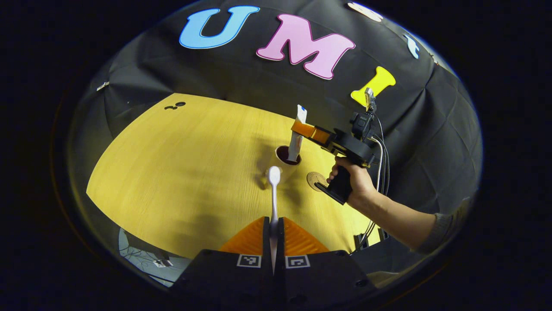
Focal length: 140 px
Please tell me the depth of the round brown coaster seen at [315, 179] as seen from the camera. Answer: 48.2 centimeters
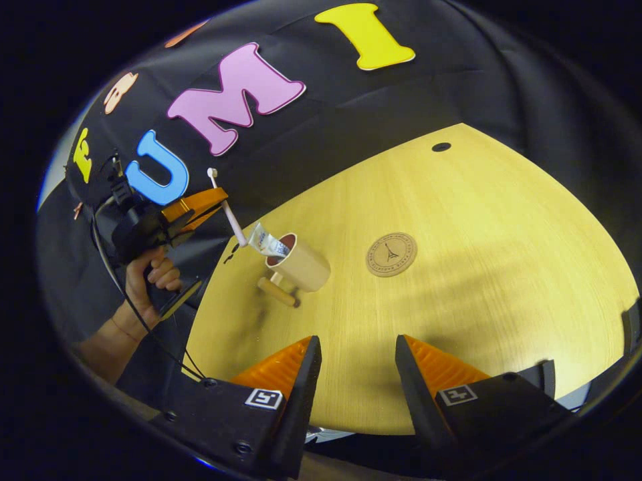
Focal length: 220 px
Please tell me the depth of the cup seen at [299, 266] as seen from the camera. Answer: 33.8 centimeters
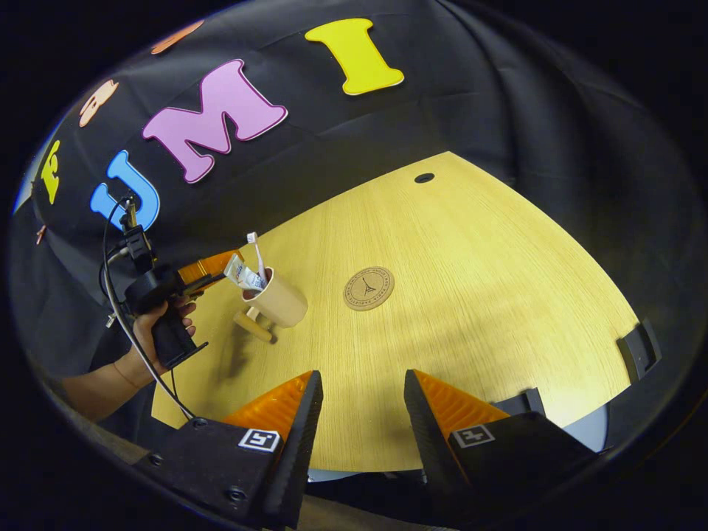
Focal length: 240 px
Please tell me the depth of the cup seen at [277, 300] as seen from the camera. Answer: 34.9 centimeters
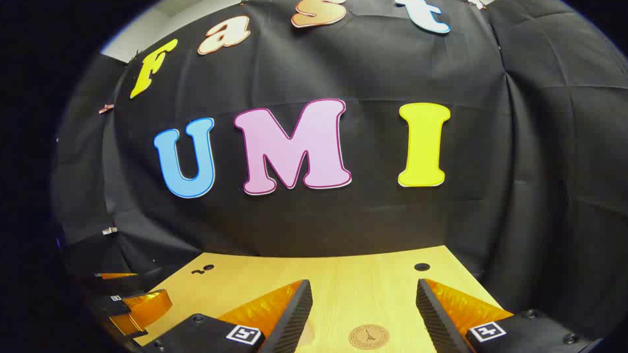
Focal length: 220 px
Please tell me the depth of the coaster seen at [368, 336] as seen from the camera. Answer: 30.2 centimeters
